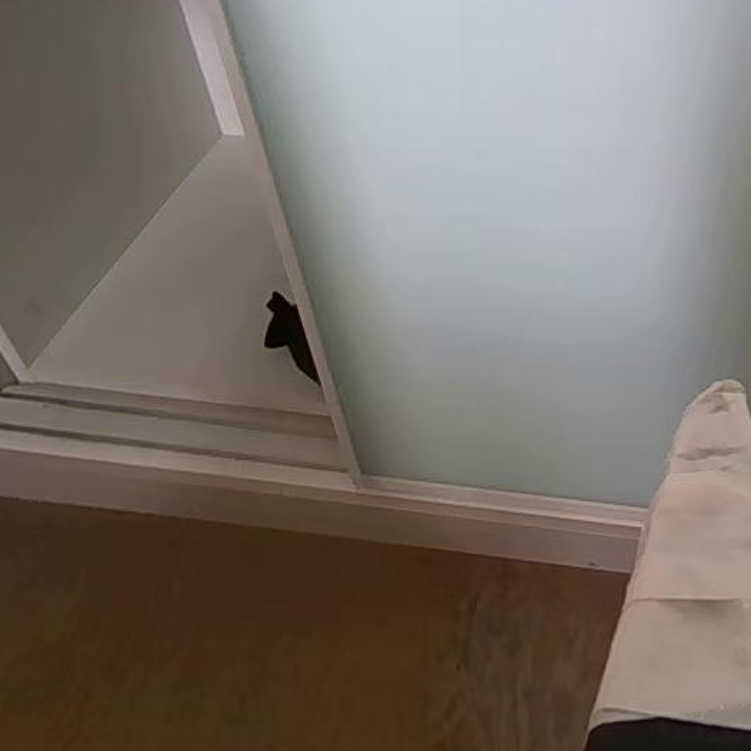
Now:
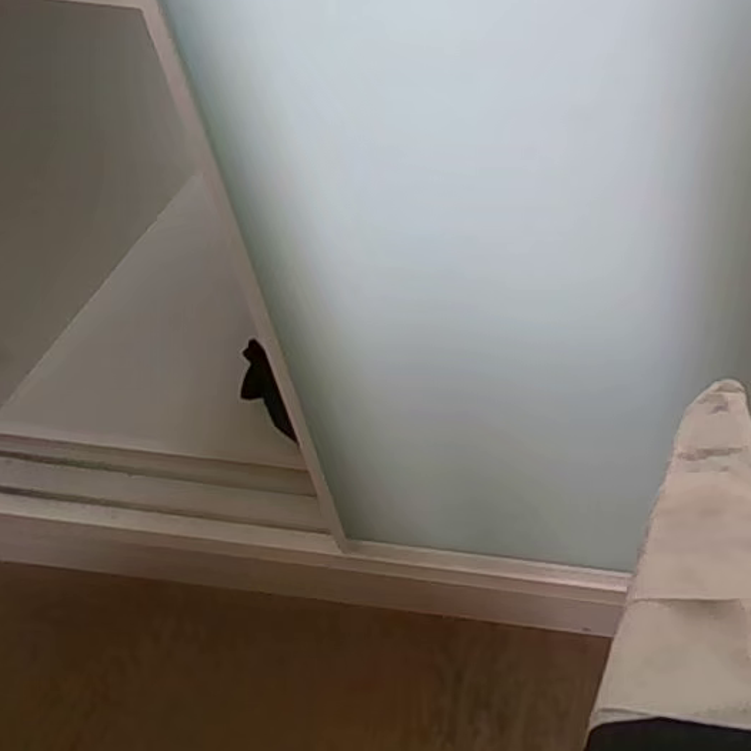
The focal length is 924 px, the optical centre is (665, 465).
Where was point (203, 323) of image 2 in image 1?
[225, 280]
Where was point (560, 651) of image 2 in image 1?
[568, 584]
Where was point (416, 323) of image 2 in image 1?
[437, 260]
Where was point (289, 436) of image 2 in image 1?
[313, 381]
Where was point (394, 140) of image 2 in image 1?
[422, 84]
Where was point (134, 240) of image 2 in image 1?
[158, 203]
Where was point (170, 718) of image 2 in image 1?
[201, 642]
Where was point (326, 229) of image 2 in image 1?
[357, 169]
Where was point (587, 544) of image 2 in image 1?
[593, 479]
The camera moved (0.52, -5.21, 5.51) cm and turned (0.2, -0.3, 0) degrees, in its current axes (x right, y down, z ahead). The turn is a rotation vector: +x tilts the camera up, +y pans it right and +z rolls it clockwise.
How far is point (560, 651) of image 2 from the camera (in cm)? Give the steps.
In image 1: (568, 584)
Lens distortion: small
Corrected for the turn = (568, 584) rotated by (-0.2, 0.3, 0) degrees = (573, 587)
Parallax in y = 587 − 651 = -64 px
Pixels from centre = 587 − 465 = 122 px
Depth = (focal length × move down − pixels from centre × move ahead) ÷ parallax = (924 × (-5.21) − 122 × 5.51) ÷ (-64) = (-4814.04 − 672.22) ÷ (-64) = -5486.26 ÷ (-64) = 85.7 cm
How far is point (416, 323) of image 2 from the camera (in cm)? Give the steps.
In image 1: (437, 260)
Lens distortion: small
Corrected for the turn = (437, 260) rotated by (-0.2, 0.3, 0) degrees = (442, 264)
Parallax in y = 264 − 323 = -59 px
Pixels from centre = 264 − 465 = -201 px
Depth = (focal length × move down − pixels from centre × move ahead) ÷ parallax = (924 × (-5.21) − (-201) × 5.51) ÷ (-59) = (-4814.04 − (-1107.51)) ÷ (-59) = -3706.53 ÷ (-59) = 62.8 cm
